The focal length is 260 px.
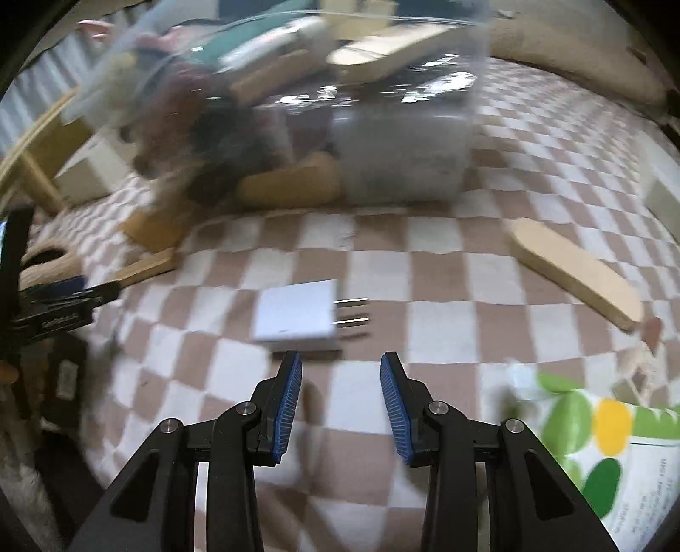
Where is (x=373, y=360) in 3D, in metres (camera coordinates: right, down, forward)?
(0.017, 0.037, 0.138)

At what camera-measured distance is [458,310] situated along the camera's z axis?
143mm

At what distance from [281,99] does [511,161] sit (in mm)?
228

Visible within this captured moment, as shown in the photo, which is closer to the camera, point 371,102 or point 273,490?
point 273,490

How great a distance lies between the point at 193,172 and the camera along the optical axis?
0.19m

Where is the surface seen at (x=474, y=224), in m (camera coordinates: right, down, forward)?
(0.098, -0.050, 0.174)

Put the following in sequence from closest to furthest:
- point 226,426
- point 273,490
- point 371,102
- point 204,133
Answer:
point 226,426 → point 273,490 → point 371,102 → point 204,133

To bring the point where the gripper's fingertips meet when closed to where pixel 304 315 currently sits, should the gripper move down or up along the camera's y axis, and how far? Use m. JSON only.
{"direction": "up", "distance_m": 0.024}

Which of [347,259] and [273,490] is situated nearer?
[273,490]

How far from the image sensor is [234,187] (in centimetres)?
20.7

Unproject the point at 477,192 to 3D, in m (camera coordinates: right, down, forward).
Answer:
(0.115, -0.085, 0.191)

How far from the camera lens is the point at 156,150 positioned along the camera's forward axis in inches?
6.36

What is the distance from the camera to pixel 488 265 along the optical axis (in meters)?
0.15

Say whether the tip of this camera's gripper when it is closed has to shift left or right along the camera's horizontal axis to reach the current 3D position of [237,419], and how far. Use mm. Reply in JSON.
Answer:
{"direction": "left", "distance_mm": 33}

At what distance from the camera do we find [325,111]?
13.6 cm

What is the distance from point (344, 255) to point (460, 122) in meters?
0.12

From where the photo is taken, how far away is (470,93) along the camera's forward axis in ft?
0.37

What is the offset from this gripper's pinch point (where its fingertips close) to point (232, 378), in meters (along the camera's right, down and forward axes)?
(-0.068, 0.016, 0.015)

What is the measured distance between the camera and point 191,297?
18.3 centimetres

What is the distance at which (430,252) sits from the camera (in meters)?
0.17

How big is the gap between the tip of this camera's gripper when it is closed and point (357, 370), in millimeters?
11

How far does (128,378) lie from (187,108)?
212 mm

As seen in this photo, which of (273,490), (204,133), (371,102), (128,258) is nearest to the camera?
(273,490)

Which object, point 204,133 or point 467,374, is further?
point 204,133

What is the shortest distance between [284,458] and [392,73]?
21.9 centimetres

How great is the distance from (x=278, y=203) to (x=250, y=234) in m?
0.04
